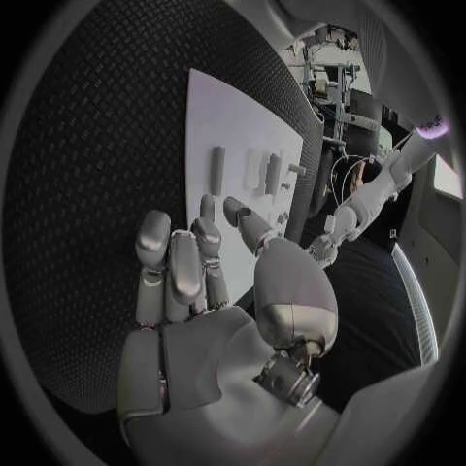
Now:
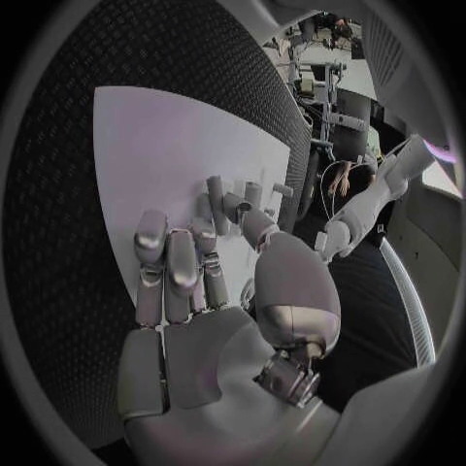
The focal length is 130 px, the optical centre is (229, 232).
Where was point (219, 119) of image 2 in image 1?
[254, 107]
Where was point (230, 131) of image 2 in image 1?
[260, 116]
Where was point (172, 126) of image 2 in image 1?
[228, 105]
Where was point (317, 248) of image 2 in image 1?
[327, 230]
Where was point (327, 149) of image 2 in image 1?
[340, 147]
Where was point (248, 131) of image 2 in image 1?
[271, 118]
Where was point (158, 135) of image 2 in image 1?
[221, 108]
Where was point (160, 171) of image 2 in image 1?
[220, 130]
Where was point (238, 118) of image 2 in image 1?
[265, 108]
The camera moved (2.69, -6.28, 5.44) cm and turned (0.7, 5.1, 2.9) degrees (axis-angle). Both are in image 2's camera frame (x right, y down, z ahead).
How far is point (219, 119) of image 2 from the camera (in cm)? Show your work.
Same point in image 1: (254, 107)
Lens distortion: too large to triangulate
Depth by eye ~ 12.3 cm
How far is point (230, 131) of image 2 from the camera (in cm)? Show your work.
Same point in image 1: (260, 116)
Lens distortion: too large to triangulate
Depth by eye ~ 14.0 cm
